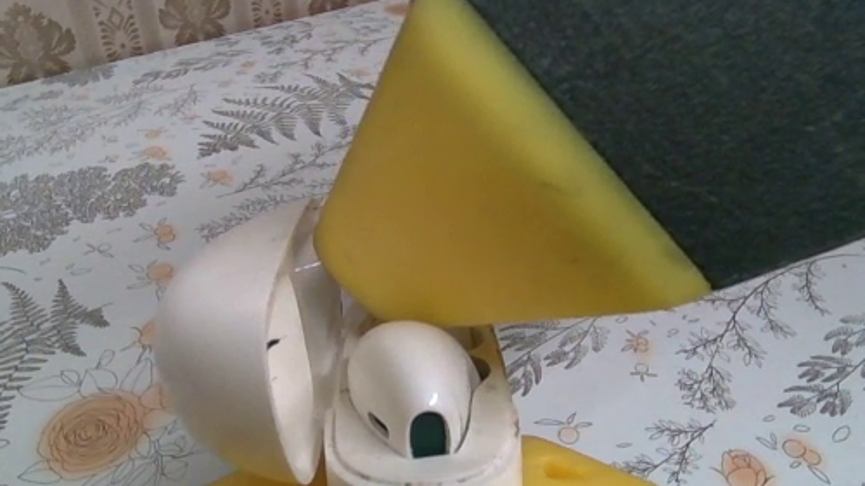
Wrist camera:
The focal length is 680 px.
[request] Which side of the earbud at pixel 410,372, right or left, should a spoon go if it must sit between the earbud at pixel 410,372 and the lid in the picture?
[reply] Left
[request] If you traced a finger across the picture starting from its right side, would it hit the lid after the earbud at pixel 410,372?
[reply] Yes
